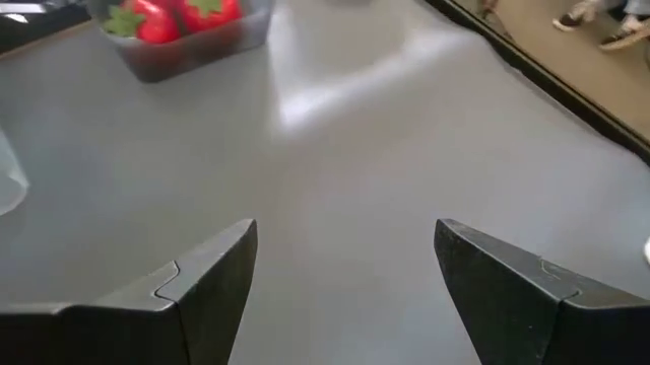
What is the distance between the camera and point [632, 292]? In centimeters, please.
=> 34.6
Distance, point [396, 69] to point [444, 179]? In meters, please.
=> 0.171
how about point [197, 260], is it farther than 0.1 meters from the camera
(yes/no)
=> No
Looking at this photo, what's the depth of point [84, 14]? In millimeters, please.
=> 435
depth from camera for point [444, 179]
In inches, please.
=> 15.0
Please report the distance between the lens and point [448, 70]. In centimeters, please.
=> 45.8
